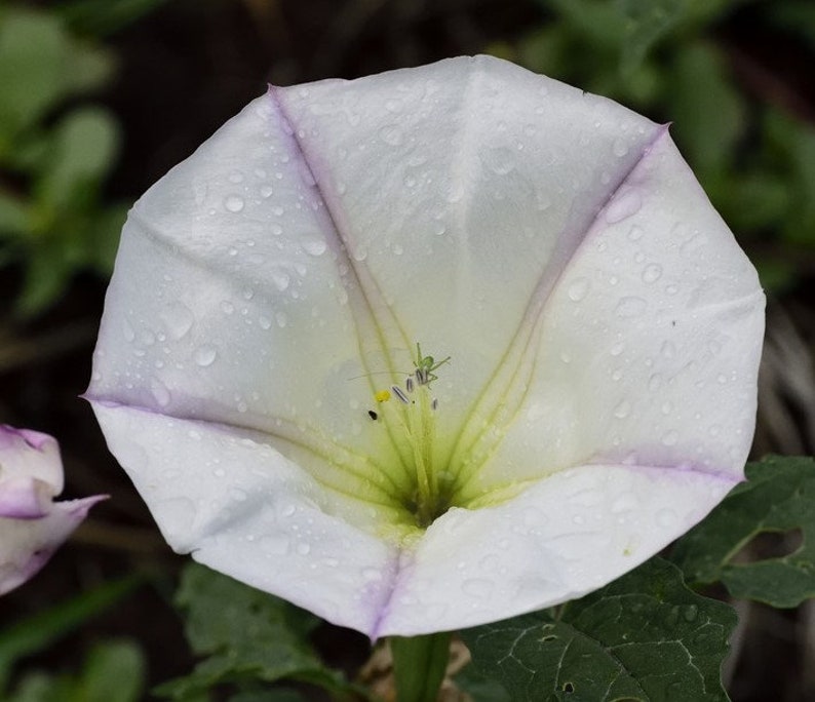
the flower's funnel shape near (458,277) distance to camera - 33 cm.
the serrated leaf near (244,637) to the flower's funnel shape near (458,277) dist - 9 cm.
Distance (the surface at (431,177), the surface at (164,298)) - 5 cm.
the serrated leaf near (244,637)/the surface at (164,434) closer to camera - The surface at (164,434).
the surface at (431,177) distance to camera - 33 cm.
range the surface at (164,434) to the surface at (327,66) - 27 cm.
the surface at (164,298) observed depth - 31 cm.
